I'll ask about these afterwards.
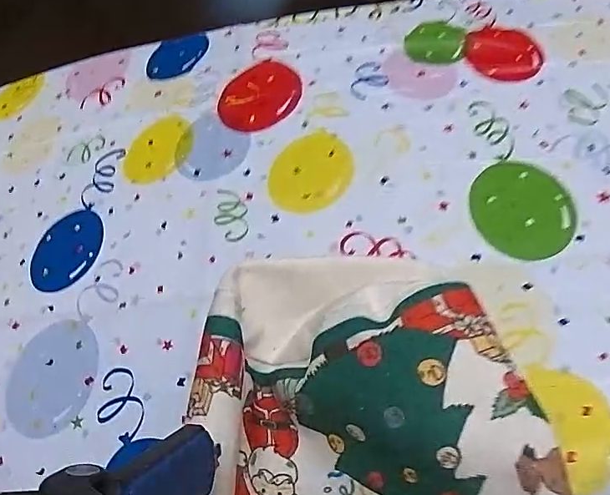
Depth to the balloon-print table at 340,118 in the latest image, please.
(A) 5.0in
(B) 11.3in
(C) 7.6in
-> (B)
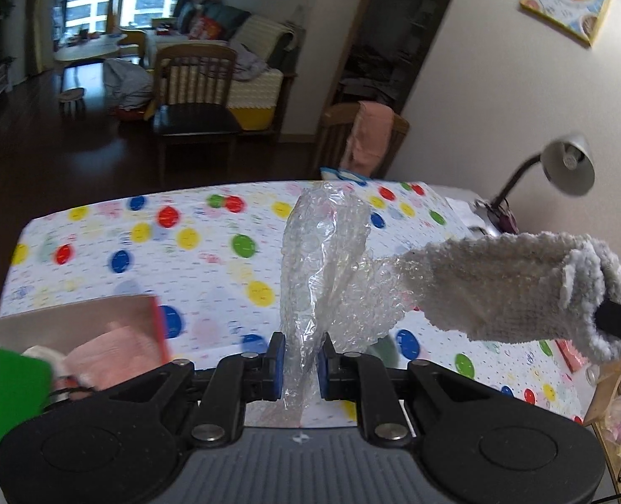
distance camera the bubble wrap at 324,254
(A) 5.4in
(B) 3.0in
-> (A)
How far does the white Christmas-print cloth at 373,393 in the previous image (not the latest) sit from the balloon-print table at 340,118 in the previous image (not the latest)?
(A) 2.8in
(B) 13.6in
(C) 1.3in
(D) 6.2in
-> (D)
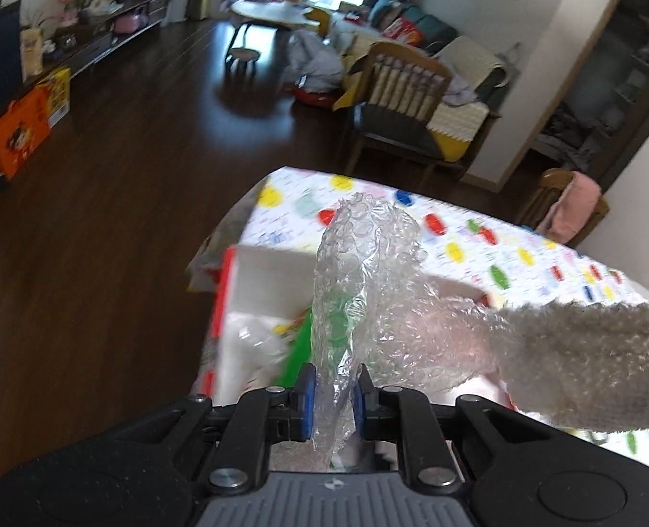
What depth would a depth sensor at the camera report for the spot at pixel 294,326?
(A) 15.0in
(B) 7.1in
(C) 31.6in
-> (A)
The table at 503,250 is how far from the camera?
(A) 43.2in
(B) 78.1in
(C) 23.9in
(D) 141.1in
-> (C)
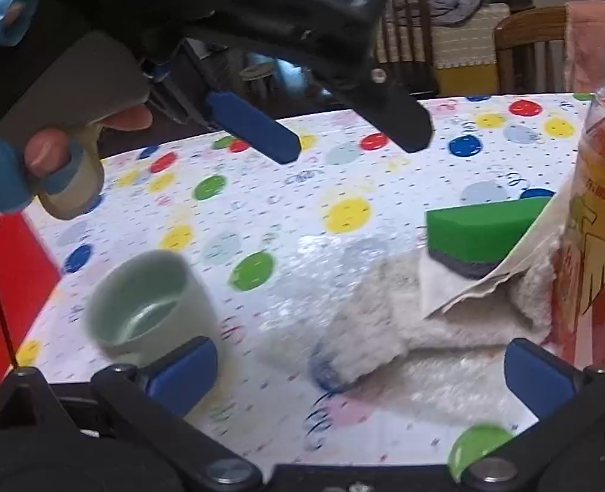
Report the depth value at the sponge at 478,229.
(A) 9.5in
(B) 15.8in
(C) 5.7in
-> (A)
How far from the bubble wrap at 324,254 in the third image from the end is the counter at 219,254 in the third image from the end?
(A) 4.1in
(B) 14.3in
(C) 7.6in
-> (B)
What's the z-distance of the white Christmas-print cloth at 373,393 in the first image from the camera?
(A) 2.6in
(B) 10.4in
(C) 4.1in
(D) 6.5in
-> (D)
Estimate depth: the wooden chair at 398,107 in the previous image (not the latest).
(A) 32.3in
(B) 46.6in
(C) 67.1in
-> (C)
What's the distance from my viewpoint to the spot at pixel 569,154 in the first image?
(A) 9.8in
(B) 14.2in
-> (A)
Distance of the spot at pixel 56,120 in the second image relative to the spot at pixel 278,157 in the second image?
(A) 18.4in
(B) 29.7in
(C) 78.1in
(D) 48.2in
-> (C)
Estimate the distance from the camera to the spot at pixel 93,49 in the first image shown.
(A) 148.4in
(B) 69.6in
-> (B)
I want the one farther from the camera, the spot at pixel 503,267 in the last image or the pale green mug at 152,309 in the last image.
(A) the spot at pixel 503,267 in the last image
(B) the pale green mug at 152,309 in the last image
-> (B)
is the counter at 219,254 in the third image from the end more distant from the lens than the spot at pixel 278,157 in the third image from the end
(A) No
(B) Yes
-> (A)
